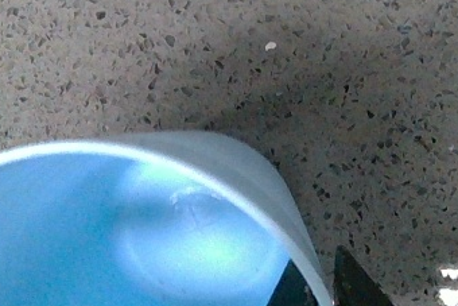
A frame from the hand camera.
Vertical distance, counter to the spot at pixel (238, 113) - 0.0 centimeters
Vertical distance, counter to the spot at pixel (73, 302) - 3.2 centimeters
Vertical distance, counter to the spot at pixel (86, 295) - 2.6 centimeters
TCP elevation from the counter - 5.4 centimeters
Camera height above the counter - 15.4 centimeters
